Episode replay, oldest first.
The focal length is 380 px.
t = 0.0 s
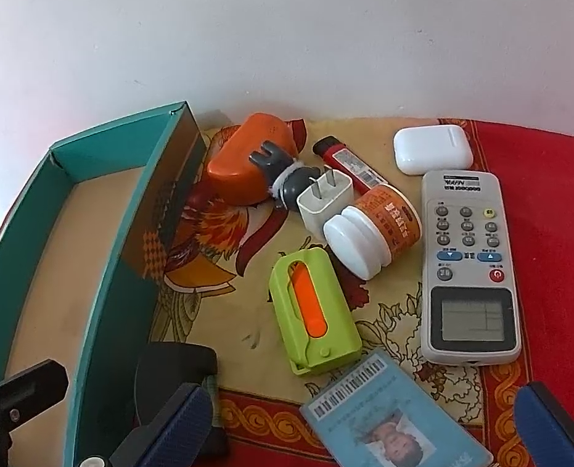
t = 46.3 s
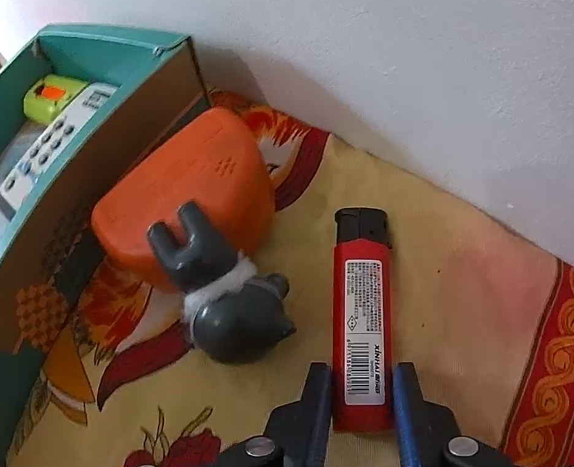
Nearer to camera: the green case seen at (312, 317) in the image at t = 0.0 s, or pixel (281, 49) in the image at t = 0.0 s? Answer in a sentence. I'd say the green case seen at (312, 317) in the image at t = 0.0 s.
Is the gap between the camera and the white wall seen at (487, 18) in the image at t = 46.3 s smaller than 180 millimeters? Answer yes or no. Yes.
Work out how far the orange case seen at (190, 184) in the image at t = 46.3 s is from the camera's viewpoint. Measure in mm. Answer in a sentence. The orange case seen at (190, 184) in the image at t = 46.3 s sits about 126 millimeters away.
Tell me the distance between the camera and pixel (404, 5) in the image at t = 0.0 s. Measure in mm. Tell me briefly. Around 221 millimeters.
